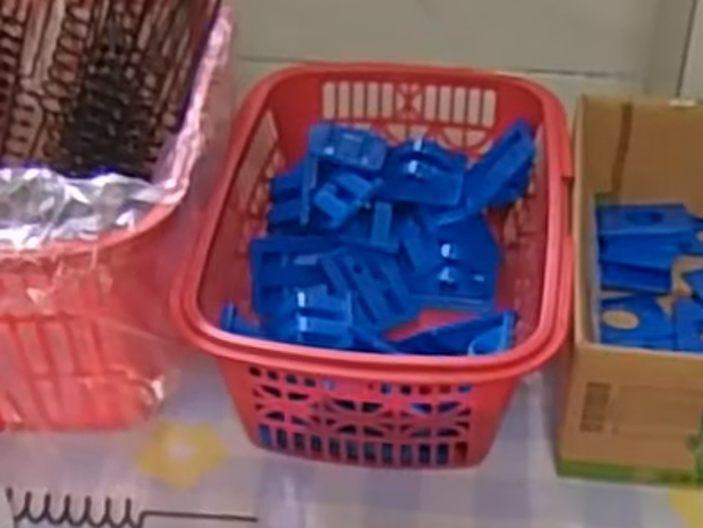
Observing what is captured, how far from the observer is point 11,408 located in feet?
1.559

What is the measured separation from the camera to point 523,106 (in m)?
0.565

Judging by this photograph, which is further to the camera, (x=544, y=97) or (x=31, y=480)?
(x=544, y=97)

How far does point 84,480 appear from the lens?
470mm

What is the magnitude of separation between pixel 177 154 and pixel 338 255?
0.375ft

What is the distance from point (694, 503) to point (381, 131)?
23.7 centimetres

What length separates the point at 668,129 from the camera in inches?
22.45

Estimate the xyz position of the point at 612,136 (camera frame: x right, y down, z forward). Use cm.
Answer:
(12.4, -6.0, 57.5)

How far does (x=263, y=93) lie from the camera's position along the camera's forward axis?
568 mm

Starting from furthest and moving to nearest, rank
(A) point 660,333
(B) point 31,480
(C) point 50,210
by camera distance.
(A) point 660,333 → (B) point 31,480 → (C) point 50,210

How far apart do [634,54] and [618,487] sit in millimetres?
311

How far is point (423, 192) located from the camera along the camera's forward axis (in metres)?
0.571

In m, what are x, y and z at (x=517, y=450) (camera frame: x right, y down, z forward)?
(0.068, 0.076, 0.484)

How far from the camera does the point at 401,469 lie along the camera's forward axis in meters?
0.474

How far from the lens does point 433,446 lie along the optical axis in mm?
462

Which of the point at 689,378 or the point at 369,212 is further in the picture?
the point at 369,212

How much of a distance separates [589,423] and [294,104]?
0.738 ft

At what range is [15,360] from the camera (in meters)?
0.460

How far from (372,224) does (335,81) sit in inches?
3.27

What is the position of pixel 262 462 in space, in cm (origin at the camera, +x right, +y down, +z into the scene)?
(-3.6, 8.1, 48.0)

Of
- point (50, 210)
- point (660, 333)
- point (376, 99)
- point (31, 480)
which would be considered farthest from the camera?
point (376, 99)

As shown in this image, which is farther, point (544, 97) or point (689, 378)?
point (544, 97)

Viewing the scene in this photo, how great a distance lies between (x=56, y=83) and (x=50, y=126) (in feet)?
0.073
